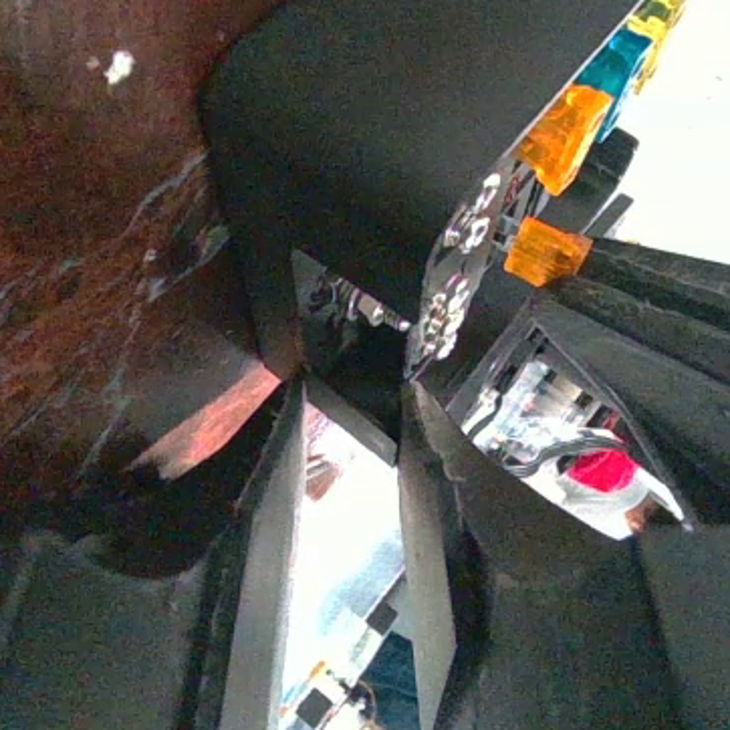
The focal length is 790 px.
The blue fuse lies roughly 7.6 cm from the fingertips.
